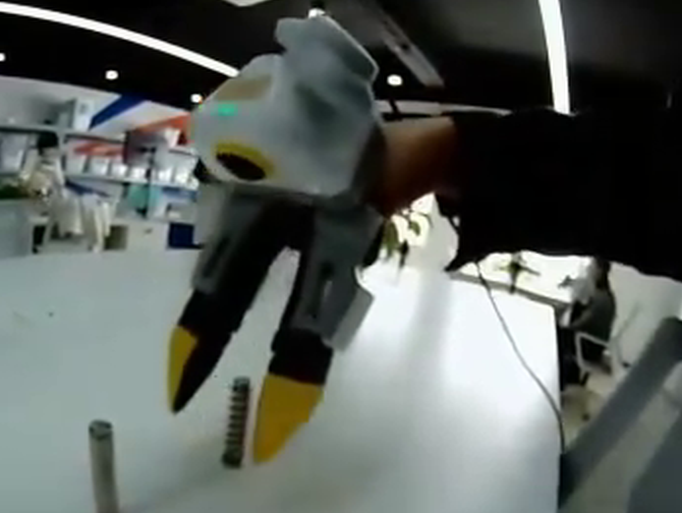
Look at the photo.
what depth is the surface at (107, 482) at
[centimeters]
The camera is 14.5 centimeters from the surface at (107, 482).
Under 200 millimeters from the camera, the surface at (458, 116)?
no
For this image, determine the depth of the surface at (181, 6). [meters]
I'd say 3.100 meters.
